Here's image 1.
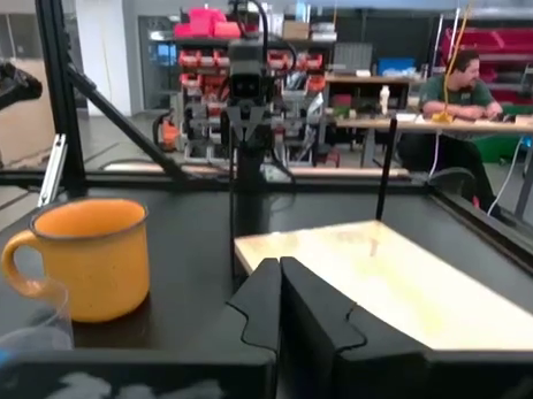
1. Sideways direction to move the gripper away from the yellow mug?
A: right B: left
A
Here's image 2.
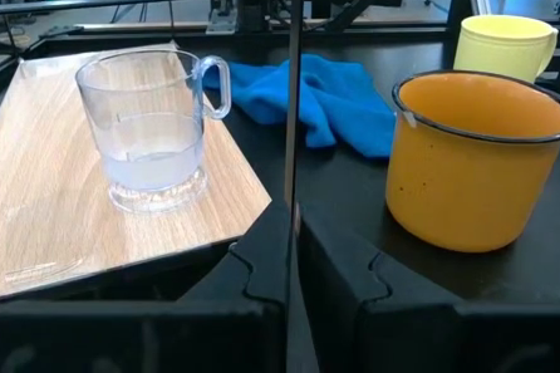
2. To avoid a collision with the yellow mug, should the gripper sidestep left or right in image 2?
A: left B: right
A
